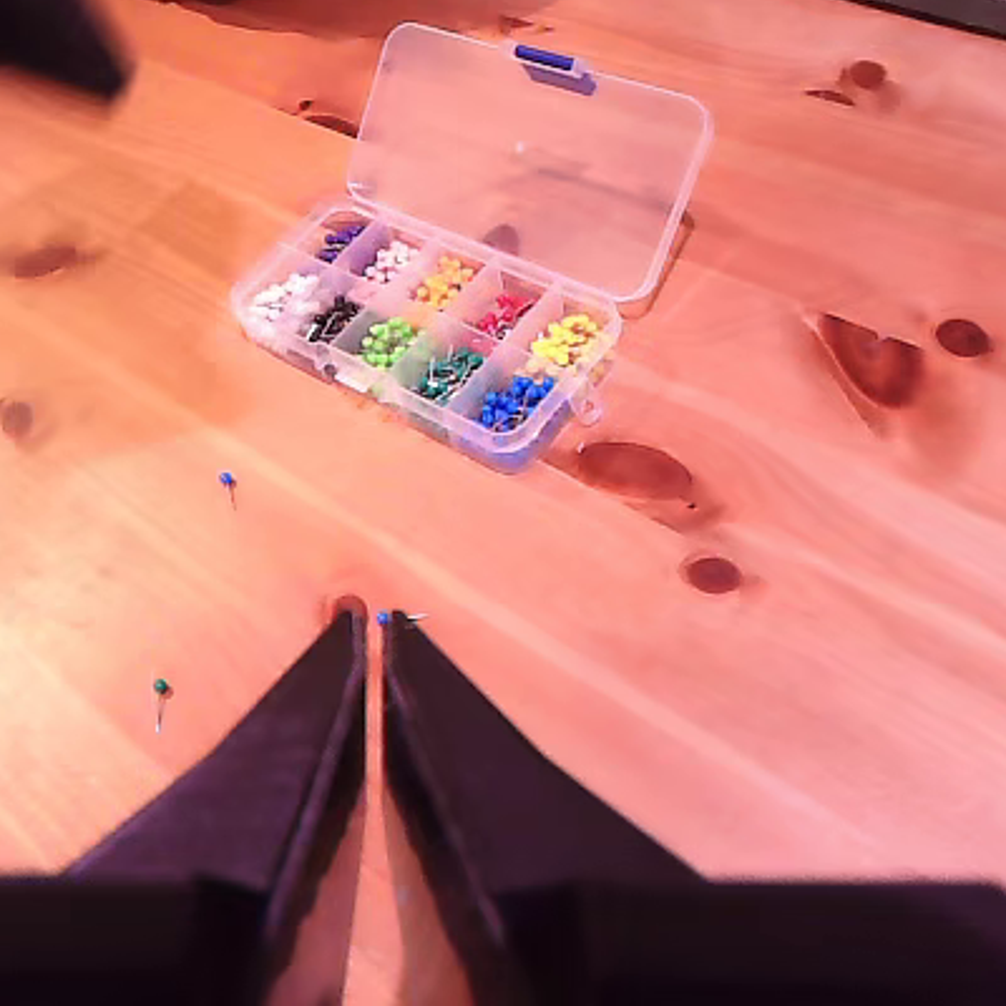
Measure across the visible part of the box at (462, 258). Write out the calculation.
Physical size ≈ 12.9 cm
Edges: (389, 405), (563, 57)
Apparent size = sqrt((563 - 389)^2 + (405 - 57)^2) = 389 px
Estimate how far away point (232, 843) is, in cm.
8.2
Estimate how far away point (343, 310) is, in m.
0.396
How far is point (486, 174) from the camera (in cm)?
43.7
